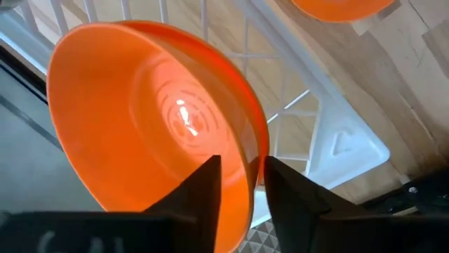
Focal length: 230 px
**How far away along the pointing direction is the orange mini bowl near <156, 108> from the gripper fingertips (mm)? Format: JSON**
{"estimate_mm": 52}

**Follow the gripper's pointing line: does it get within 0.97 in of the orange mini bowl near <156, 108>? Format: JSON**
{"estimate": false}

